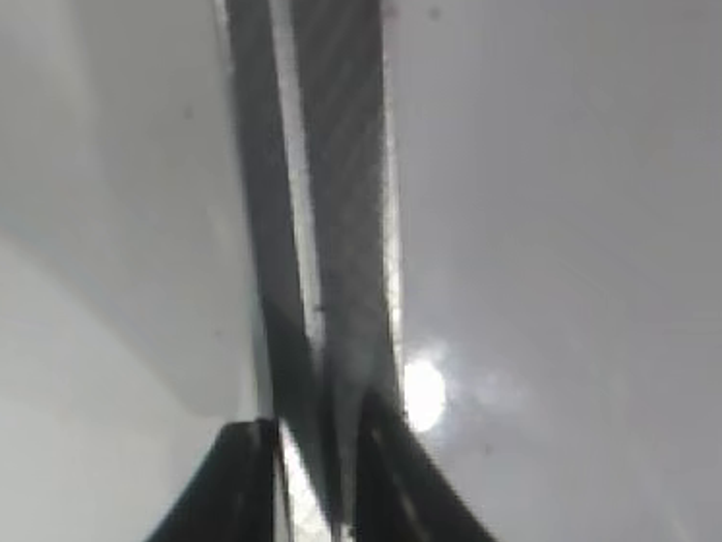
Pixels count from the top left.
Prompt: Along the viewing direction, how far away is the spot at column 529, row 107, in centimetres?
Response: 10.3 cm.

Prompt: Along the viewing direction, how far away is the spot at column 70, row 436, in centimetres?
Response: 12.1 cm.

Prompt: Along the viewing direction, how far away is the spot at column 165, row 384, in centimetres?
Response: 11.9 cm.

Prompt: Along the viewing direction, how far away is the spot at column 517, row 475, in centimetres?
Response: 13.3 cm.

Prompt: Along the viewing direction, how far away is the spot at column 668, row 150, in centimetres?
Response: 10.9 cm.

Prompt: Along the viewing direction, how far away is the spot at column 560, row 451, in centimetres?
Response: 13.1 cm.

